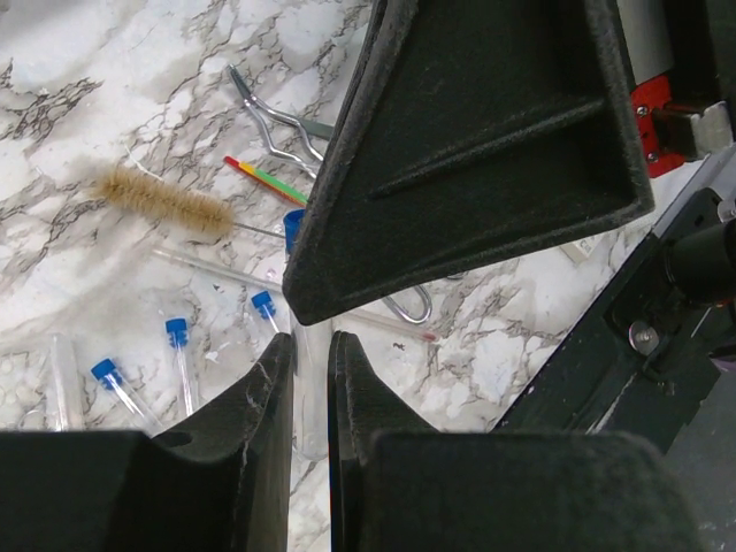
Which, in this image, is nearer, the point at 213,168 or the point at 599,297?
the point at 213,168

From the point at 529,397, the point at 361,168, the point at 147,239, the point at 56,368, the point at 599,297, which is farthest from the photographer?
the point at 599,297

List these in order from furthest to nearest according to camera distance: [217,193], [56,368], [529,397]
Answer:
[529,397]
[217,193]
[56,368]

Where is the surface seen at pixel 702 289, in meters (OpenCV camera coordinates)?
(0.281, 0.011, 0.431)

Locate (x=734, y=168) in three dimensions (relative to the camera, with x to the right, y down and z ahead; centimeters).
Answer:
(38.0, -11.2, 53.5)

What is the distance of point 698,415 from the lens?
43.3 centimetres

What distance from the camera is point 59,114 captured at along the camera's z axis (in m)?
0.327

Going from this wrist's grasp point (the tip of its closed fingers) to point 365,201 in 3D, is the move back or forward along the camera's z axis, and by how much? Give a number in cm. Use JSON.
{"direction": "back", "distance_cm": 3.6}

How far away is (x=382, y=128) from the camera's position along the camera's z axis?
105mm

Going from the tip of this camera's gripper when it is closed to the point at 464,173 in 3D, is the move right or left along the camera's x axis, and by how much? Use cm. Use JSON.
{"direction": "right", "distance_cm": 3.6}

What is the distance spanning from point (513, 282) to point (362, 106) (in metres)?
0.333

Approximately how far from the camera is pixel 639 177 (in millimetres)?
97

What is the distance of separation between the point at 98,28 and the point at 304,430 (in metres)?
0.324

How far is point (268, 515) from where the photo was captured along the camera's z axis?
0.080 metres

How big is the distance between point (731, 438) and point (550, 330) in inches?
7.58

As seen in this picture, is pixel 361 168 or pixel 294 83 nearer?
pixel 361 168

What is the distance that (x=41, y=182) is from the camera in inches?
12.32

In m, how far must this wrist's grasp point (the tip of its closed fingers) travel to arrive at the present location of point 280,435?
0.053

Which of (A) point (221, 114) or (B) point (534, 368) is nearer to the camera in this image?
(A) point (221, 114)

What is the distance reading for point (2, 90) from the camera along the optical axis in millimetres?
320

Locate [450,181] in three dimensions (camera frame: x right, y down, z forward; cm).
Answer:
(1.8, -2.1, 11.0)

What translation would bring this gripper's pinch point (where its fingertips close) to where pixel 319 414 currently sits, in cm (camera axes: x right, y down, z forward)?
(-1.8, 7.2, 18.4)

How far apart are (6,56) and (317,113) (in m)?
0.219

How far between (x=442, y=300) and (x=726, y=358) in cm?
28.0

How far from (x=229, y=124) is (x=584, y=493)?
37.6 centimetres

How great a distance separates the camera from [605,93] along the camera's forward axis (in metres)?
0.092

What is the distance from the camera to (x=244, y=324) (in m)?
0.332
